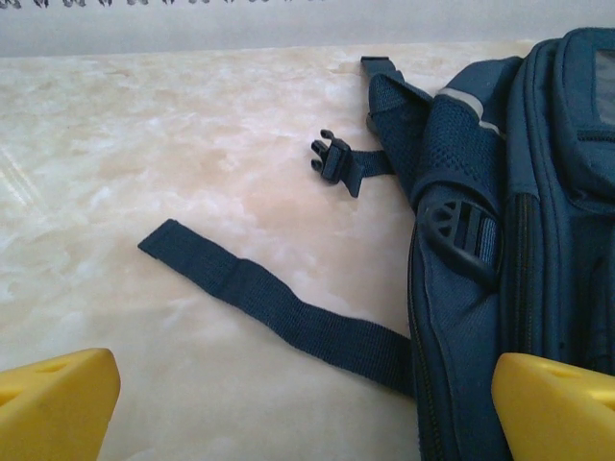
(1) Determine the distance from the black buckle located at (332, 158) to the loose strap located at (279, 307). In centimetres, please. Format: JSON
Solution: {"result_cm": 10.5}
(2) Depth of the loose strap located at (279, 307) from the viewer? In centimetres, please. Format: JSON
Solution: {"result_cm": 17.7}
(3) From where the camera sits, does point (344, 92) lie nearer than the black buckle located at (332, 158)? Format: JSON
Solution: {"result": false}
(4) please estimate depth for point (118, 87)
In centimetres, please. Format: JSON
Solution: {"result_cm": 33.0}
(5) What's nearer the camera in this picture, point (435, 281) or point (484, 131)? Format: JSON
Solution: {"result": "point (435, 281)"}
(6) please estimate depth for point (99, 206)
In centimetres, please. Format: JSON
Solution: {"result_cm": 22.9}
